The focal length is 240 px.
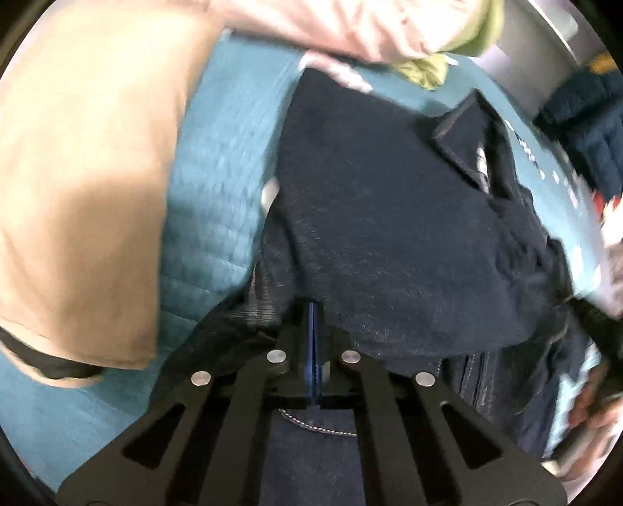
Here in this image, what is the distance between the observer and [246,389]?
0.060 meters

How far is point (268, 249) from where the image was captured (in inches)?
5.01

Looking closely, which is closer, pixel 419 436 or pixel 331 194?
pixel 419 436

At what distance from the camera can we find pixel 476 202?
0.178 meters

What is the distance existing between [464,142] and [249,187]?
0.204m

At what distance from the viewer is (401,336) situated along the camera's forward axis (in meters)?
0.127

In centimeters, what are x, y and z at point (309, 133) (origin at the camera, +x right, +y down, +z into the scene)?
(-0.2, -8.5, 15.7)

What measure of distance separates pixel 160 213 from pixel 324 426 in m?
0.137

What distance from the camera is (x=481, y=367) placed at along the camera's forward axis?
0.147 meters

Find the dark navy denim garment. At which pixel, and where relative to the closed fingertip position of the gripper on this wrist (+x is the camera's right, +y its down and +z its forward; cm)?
(389,218), offset (5.1, -5.6, 1.8)

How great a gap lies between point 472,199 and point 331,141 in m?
0.137

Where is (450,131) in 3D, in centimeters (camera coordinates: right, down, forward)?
(13.0, -11.3, 17.6)

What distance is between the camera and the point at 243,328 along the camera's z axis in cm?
11.2

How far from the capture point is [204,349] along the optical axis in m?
0.103

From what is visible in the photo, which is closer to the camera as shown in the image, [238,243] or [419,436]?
[419,436]

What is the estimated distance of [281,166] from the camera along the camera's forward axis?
14.4 centimetres

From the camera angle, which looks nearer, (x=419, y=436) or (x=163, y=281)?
(x=419, y=436)

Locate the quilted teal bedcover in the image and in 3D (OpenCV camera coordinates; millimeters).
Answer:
(218, 187), at (-58, -40, 137)

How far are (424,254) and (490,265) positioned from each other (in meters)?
0.077
